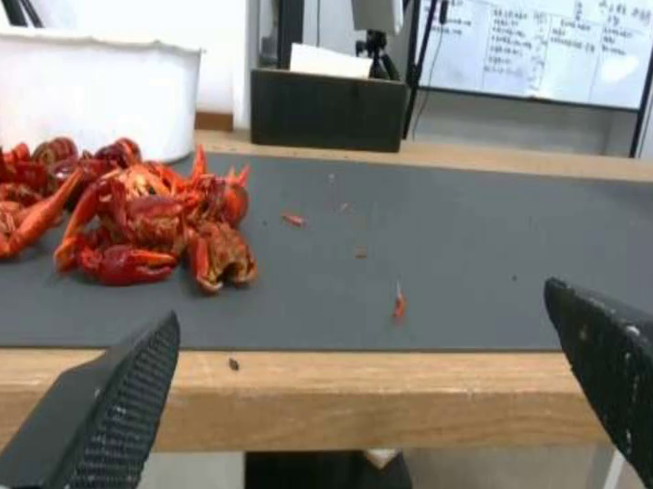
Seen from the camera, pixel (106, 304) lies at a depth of 0.7 feet.
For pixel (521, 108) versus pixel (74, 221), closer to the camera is pixel (74, 221).
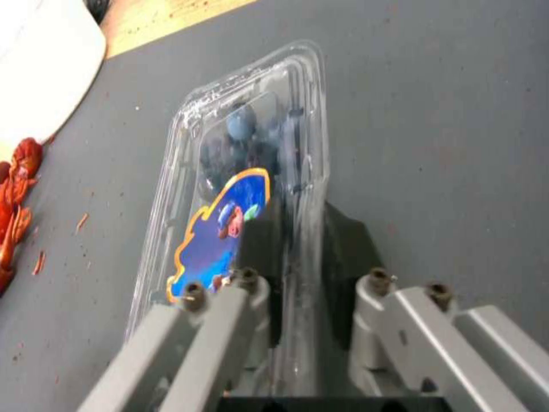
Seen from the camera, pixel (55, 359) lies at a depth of 0.7 feet.
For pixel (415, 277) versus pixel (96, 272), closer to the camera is pixel (415, 277).
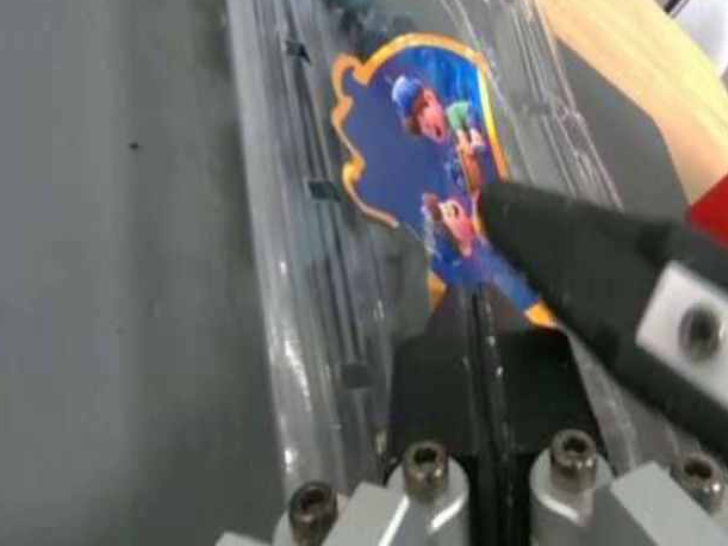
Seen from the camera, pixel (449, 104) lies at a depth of 0.6 feet.
